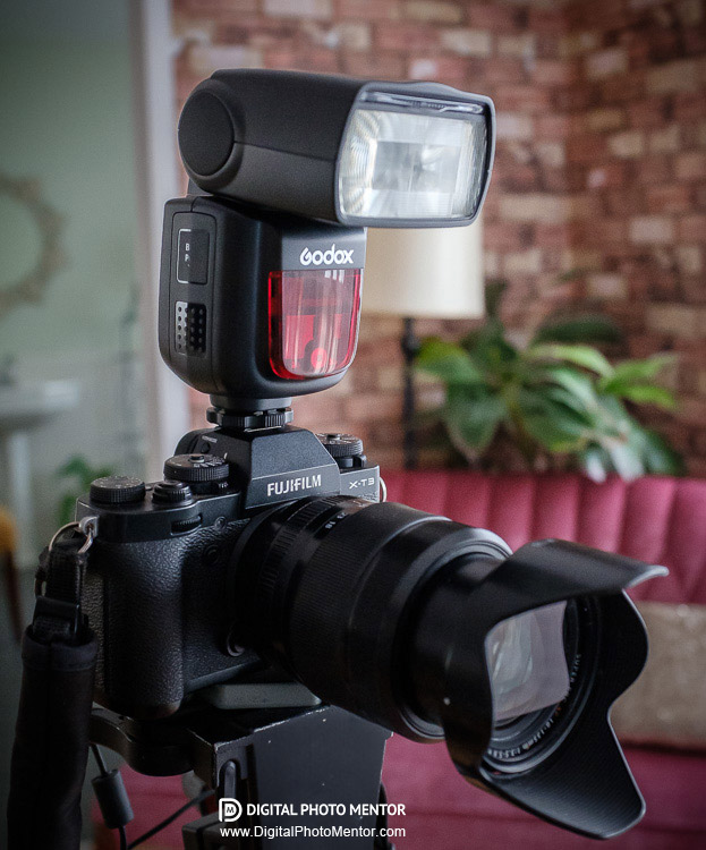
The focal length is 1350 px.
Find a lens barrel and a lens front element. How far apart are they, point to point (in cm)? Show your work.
Lens barrel: pixel (433, 646), depth ≈ 46.1 cm
Lens front element: pixel (527, 662), depth ≈ 49.0 cm
Gap across the image ≈ 3.7 cm
Depth gap = 49.0 - 46.1 = 2.9 cm
Distance = sqrt(gap across the image^2 + depth gap^2) = sqrt(3.7^2 + 2.9^2) = 4.7 cm
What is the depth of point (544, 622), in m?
0.494
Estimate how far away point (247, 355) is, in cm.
51.5
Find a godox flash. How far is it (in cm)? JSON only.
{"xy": [299, 220], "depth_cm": 51.4}
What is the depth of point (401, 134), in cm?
50.2
